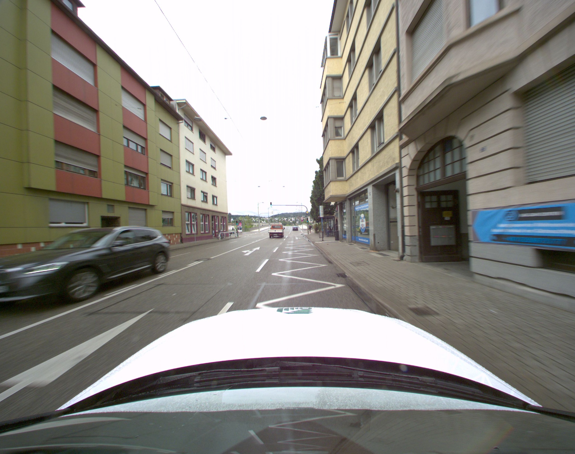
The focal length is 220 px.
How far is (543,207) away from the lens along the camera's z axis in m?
3.51

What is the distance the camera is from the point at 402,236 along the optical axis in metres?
8.22

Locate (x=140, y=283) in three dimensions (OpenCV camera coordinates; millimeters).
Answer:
(-4247, 1595, 6036)

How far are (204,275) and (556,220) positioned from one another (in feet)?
26.5

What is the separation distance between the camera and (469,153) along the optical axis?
16.2ft

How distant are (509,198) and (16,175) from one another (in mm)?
17943

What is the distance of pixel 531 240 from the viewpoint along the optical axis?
3710 mm

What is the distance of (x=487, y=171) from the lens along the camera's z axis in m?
4.50

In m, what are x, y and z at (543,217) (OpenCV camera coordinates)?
(4.12, -0.14, 3.52)

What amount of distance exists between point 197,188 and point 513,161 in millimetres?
29950

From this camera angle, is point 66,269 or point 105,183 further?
point 105,183

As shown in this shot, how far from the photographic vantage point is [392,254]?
376 inches

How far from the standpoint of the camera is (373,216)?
1126 cm

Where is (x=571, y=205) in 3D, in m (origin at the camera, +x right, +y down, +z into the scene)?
(4.10, -0.29, 3.15)

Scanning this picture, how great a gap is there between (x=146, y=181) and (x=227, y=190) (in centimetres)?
2322

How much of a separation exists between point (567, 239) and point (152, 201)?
2287 centimetres

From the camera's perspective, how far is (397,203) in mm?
8529

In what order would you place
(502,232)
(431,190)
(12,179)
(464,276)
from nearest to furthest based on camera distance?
(502,232)
(464,276)
(431,190)
(12,179)

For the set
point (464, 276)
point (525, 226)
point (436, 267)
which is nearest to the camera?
point (525, 226)

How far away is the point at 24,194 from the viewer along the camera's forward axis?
402 inches

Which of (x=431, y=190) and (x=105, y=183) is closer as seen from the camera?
(x=431, y=190)

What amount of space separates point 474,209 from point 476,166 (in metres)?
0.93

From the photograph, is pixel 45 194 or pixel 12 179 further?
pixel 45 194
